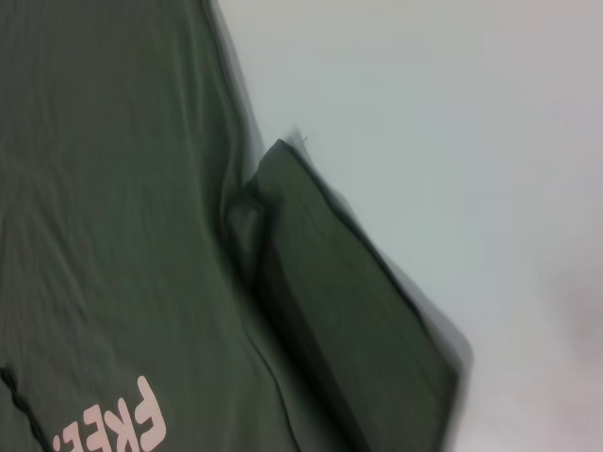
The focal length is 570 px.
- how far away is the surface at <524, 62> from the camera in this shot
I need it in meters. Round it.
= 0.22
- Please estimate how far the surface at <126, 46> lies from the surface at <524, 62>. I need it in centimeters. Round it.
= 30
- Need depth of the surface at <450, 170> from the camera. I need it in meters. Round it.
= 0.24
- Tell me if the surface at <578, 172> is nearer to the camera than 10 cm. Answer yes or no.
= No
